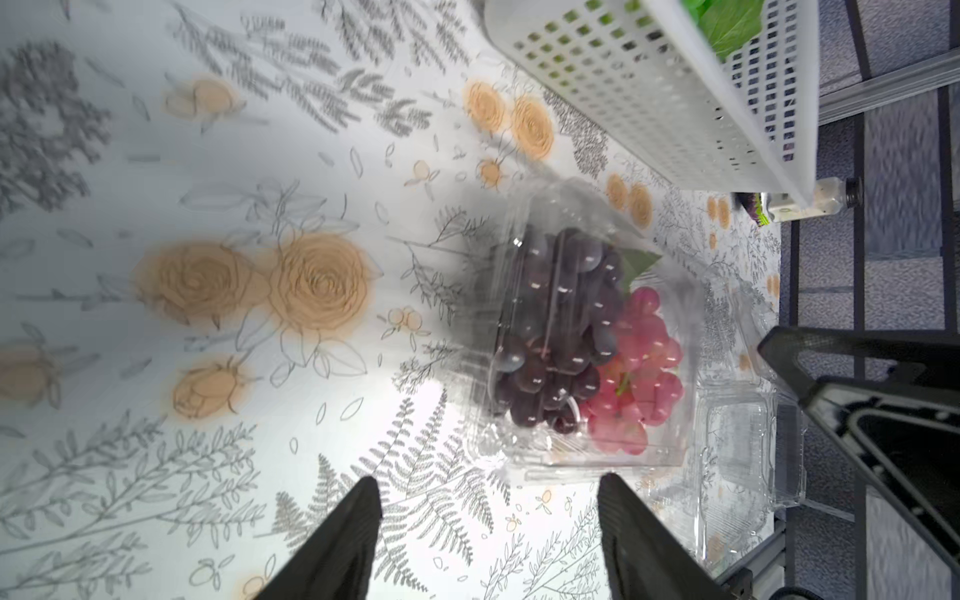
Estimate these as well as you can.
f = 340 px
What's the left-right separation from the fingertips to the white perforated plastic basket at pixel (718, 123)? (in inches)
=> right by 5.9
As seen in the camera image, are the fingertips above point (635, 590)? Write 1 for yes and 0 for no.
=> 1
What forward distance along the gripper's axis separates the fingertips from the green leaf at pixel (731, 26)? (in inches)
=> 12.8
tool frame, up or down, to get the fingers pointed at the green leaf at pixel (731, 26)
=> up
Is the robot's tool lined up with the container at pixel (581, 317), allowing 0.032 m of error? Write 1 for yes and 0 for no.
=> 0
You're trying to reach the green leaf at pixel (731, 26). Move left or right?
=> right
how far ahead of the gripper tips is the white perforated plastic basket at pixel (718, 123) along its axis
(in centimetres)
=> 17.8
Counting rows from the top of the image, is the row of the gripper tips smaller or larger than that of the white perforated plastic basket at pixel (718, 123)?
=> larger
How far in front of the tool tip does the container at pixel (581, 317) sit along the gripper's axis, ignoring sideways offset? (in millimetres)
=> 78
